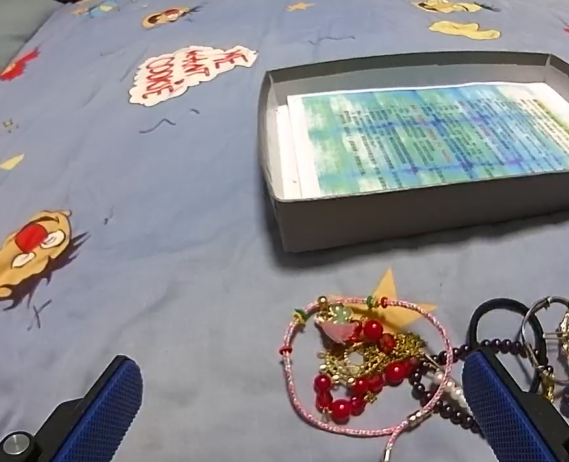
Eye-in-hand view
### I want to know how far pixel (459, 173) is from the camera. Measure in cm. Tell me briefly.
The camera is 25.0 centimeters from pixel (459, 173).

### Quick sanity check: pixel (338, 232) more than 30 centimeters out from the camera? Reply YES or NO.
NO

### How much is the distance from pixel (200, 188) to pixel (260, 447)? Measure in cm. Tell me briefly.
Estimated: 18.2 centimeters.

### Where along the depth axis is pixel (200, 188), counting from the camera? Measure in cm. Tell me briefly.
That's 28.0 centimeters.

